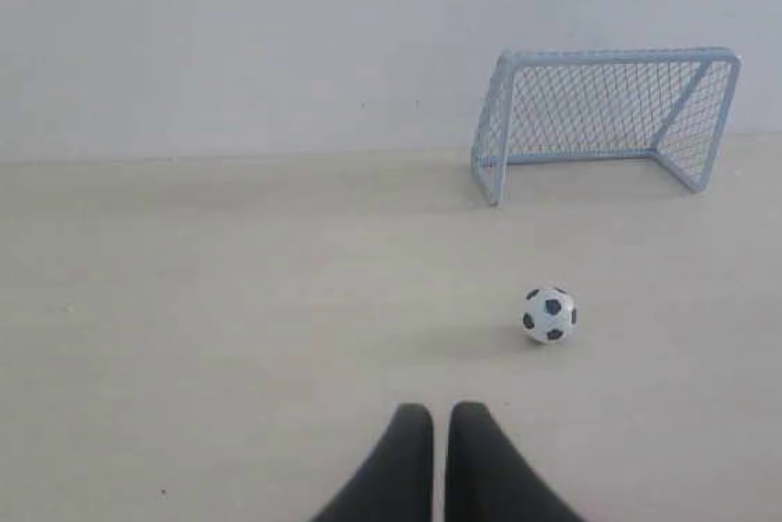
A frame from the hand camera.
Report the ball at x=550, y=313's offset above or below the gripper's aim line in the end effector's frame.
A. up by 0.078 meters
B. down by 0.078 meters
B
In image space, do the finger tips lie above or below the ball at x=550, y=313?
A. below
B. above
A
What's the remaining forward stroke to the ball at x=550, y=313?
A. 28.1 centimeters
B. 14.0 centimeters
A
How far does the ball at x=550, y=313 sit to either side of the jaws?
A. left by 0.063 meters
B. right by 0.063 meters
B
